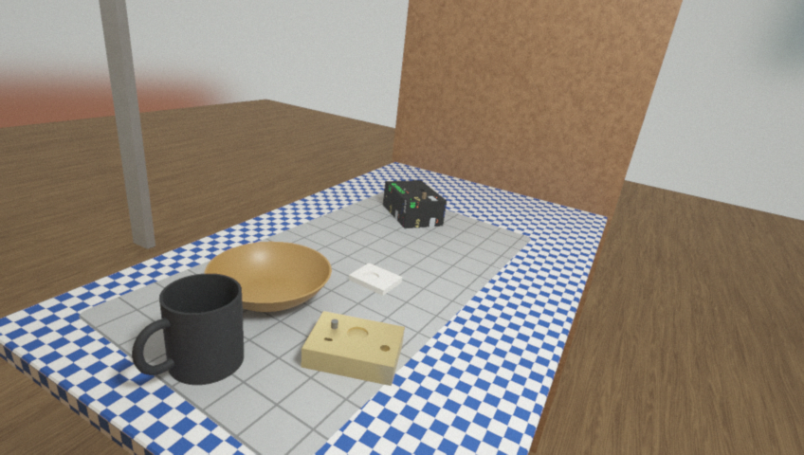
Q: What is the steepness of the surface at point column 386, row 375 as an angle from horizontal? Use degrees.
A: ~90 degrees
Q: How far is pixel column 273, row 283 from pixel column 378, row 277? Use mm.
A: ~160 mm
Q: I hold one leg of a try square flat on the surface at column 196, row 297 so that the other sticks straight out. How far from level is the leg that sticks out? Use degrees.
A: ~0 degrees
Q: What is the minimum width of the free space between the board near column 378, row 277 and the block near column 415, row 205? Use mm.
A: ~184 mm
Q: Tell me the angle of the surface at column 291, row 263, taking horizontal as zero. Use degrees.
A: ~43 degrees
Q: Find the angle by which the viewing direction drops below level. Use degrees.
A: ~24 degrees
